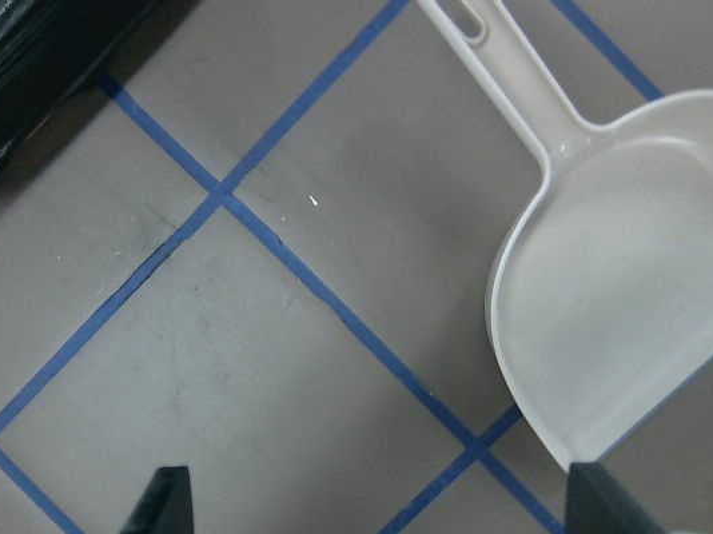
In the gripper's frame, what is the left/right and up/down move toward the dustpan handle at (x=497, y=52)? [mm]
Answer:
Shift 68 mm to the right and 139 mm up.
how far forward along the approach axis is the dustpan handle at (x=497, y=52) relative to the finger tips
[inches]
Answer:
Still 7.7 in.
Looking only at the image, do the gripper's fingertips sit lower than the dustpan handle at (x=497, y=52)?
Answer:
Yes.
